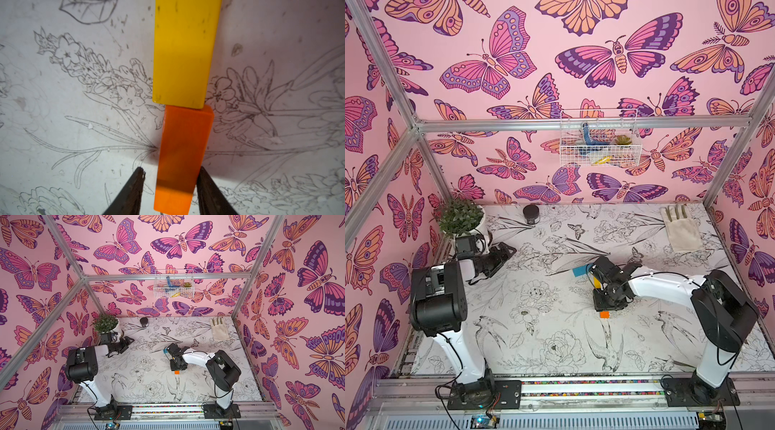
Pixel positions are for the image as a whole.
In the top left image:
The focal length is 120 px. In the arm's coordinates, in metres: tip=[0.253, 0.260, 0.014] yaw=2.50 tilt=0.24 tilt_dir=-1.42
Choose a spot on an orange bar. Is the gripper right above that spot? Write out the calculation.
Orange bar: at (183, 145)
Going straight down, the gripper lands at: (170, 174)
Gap right in the picture ≈ 0.010 m
Gap up in the picture ≈ 0.030 m
Picture right, in the arm's axes = (cos(yaw), sin(yaw)) = (cos(2.50), sin(2.50)) = (-0.801, 0.598)
Picture up, in the arm's axes = (-sin(yaw), cos(yaw)) = (-0.598, -0.801)
Move = gap right × picture right + gap up × picture up = 0.010 × (-0.801, 0.598) + 0.030 × (-0.598, -0.801) = (-0.026, -0.018) m
Goal = tip + move = (0.253, 0.260) + (-0.026, -0.018) = (0.227, 0.242) m
Length of the move = √((-0.026)² + (-0.018)²) = 0.032 m
Lined up (within 0.02 m)? 0.032 ≥ 0.02, so no
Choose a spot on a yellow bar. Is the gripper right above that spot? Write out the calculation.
Yellow bar: at (184, 56)
Going straight down, the gripper lands at: (170, 174)
Gap right in the picture ≈ 0.008 m
Gap up in the picture ≈ 0.081 m
Picture right, in the arm's axes = (cos(yaw), sin(yaw)) = (cos(2.50), sin(2.50)) = (-0.801, 0.598)
Picture up, in the arm's axes = (-sin(yaw), cos(yaw)) = (-0.598, -0.801)
Move = gap right × picture right + gap up × picture up = 0.008 × (-0.801, 0.598) + 0.081 × (-0.598, -0.801) = (-0.055, -0.060) m
Goal = tip + move = (0.253, 0.260) + (-0.055, -0.060) = (0.198, 0.200) m
Length of the move = √((-0.055)² + (-0.060)²) = 0.081 m
Lined up (within 0.02 m)? 0.081 ≥ 0.02, so no
